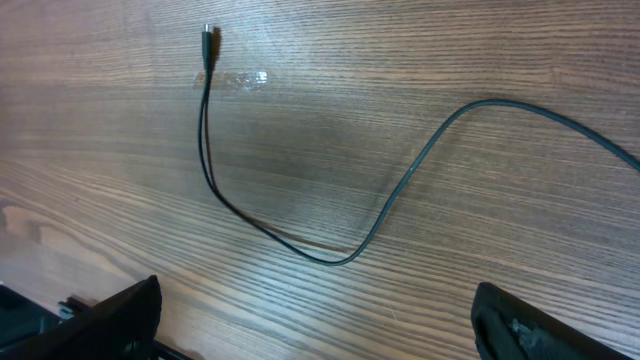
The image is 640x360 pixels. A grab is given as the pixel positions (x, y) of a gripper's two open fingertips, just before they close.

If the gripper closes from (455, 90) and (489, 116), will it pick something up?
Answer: No

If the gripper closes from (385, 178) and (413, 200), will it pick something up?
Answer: Yes

